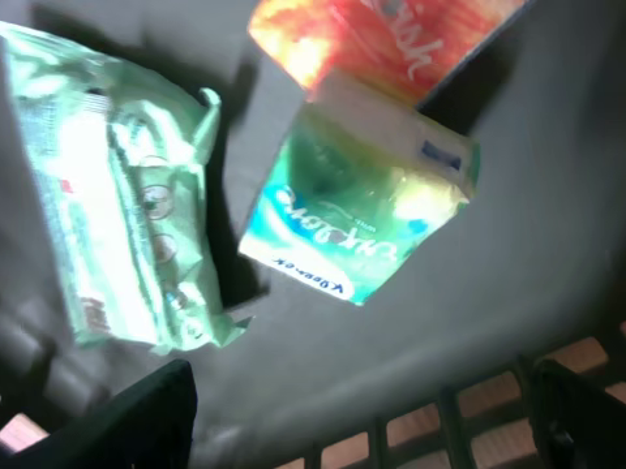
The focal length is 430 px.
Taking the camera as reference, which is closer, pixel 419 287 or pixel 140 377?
pixel 419 287

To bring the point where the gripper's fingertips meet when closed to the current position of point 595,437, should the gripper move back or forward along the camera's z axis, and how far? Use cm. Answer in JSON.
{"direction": "back", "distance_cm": 3.4}

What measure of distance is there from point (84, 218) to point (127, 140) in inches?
1.45

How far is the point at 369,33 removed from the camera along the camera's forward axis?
0.117 m

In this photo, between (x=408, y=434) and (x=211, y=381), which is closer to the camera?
(x=408, y=434)

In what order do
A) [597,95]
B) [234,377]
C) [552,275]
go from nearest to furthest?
[597,95]
[552,275]
[234,377]

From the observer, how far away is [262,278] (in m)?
0.187

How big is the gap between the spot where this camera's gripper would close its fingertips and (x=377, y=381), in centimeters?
11.2

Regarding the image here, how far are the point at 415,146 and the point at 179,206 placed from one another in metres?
0.088

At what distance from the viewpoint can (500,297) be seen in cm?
17.1

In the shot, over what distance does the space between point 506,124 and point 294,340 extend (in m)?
0.129

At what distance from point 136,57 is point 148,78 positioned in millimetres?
19

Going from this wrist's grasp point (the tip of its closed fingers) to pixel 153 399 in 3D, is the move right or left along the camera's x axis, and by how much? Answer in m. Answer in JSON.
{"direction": "left", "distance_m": 0.040}

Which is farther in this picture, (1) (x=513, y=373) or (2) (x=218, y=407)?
(2) (x=218, y=407)

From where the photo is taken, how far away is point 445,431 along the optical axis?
0.552ft

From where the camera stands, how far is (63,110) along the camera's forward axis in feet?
0.455

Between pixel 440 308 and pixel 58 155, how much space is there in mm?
152

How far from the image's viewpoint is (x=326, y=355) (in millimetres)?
198

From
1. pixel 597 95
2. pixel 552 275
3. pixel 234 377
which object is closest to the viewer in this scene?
pixel 597 95

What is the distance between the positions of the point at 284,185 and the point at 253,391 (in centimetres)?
13.9

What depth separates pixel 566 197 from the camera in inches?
5.90

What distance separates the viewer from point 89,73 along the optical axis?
140 mm

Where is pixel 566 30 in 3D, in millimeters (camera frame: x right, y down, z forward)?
(83, -67, 129)

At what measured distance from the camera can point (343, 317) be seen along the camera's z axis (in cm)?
18.8

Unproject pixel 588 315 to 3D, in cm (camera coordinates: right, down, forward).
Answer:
(11.4, 3.4, 16.3)

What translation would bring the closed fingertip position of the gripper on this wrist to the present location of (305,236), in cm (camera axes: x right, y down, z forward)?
(-1.1, -3.3, 2.1)

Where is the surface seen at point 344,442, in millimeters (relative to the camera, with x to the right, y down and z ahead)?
(15, 98, 198)
